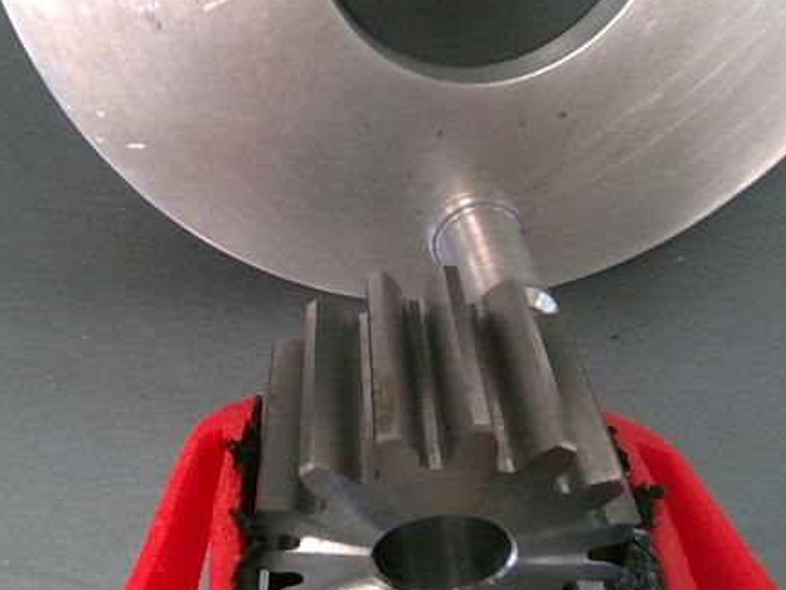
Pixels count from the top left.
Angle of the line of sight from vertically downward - 39°
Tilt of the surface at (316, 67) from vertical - 89°
